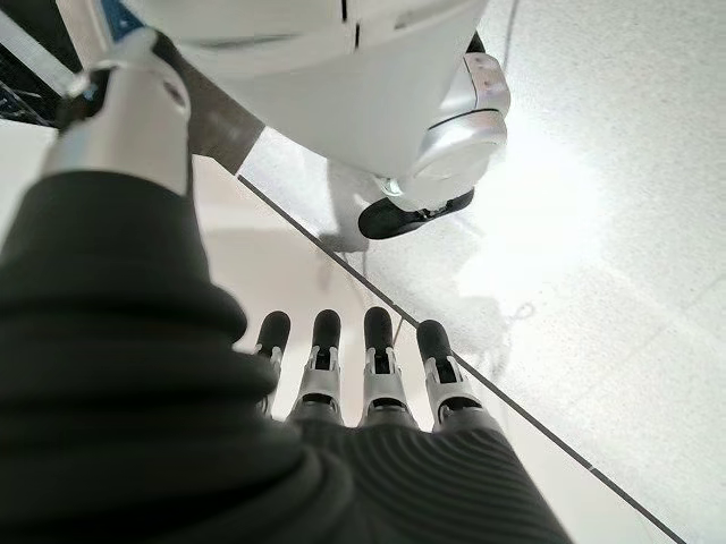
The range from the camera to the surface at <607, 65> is 0.471 m.
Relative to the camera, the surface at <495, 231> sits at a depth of 0.531 m.
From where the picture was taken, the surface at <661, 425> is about 0.516 m away.
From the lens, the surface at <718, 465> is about 0.505 m away.
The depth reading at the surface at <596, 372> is 0.526 m.
